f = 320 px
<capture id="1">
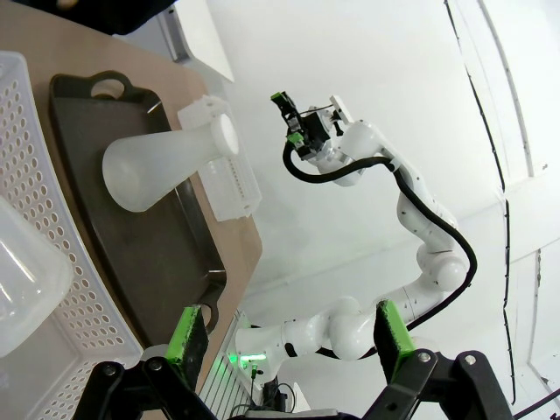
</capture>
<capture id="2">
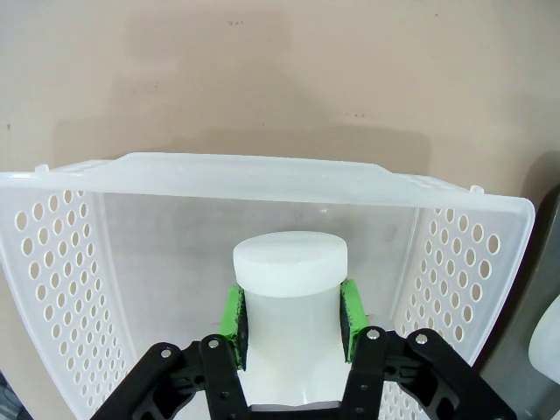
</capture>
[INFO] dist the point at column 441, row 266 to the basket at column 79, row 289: 19 cm.
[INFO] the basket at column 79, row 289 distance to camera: 14 cm.
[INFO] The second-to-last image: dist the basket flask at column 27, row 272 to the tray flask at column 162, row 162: 23 cm.
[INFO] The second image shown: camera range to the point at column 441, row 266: 15 cm.
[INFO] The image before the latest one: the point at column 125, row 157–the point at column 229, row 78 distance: 107 cm.
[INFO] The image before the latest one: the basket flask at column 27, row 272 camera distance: 15 cm.
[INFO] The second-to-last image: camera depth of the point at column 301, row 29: 127 cm.
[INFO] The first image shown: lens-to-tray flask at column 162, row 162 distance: 36 cm.
